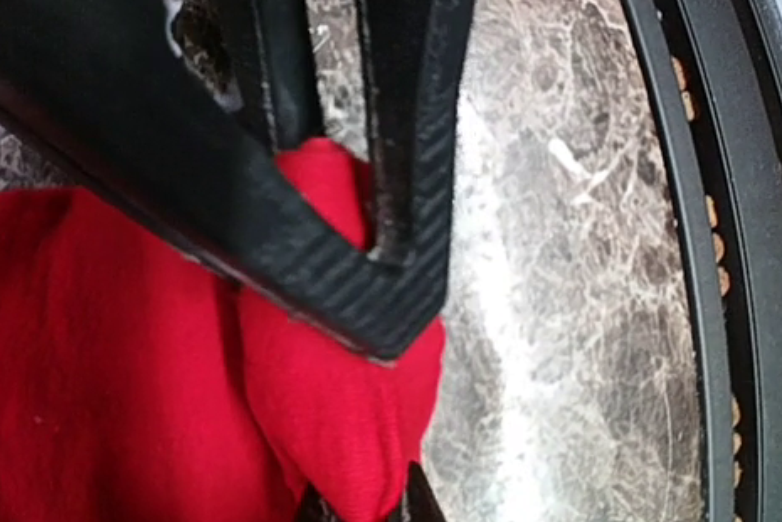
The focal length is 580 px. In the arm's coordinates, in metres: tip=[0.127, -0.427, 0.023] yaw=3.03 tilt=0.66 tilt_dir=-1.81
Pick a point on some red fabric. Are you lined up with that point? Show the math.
Red fabric: at (83, 410)
Where the gripper would land if lowered vertically: (360, 464)
Error right in the image ~ -0.054 m
Error up in the image ~ 0.010 m
Image right, in the arm's axes = (cos(yaw), sin(yaw)) = (cos(3.03), sin(3.03)) = (-0.994, 0.111)
Image up, in the arm's axes = (-sin(yaw), cos(yaw)) = (-0.111, -0.994)
Move = error right * image right + error up * image up = -0.054 * (-0.994, 0.111) + 0.010 * (-0.111, -0.994) = (0.053, -0.016) m
Goal = tip + move = (0.127, -0.427) + (0.053, -0.016) = (0.180, -0.443) m
Length of the move = sqrt(0.053**2 + (-0.016)**2) = 0.055 m
Lined up (within 0.02 m)? 0.055 >= 0.02, so no
